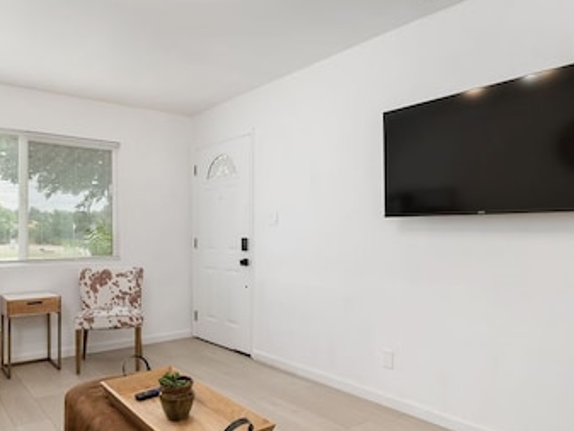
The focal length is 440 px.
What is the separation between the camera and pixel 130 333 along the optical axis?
4.19 m

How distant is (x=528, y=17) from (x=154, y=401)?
2632 millimetres

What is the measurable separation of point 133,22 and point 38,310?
2367 mm

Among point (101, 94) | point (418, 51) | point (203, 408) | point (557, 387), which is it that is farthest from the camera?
point (101, 94)

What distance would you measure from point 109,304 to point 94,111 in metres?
1.87

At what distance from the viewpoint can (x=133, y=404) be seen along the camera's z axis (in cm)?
160

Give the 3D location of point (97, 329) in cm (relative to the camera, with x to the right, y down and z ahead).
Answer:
(-175, 105, 370)

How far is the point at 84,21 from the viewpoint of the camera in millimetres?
2586

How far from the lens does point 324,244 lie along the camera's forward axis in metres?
3.45

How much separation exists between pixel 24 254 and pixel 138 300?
1127mm

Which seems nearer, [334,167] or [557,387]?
[557,387]

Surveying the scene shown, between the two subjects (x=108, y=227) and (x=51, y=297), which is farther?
(x=108, y=227)

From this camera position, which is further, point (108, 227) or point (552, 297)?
point (108, 227)

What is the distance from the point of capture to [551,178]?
7.80ft

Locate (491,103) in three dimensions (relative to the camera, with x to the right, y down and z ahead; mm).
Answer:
(1042, -583, 2584)

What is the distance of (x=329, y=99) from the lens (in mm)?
3469

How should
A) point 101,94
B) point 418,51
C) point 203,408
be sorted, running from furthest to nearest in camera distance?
point 101,94 > point 418,51 > point 203,408

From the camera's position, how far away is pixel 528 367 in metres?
2.47

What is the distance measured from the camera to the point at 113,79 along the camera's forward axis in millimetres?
3549

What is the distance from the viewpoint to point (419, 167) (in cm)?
286

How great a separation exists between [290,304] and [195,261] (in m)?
1.45

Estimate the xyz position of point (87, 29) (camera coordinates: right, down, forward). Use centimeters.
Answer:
(-129, -118, 269)

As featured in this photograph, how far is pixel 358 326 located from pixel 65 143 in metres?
3.11
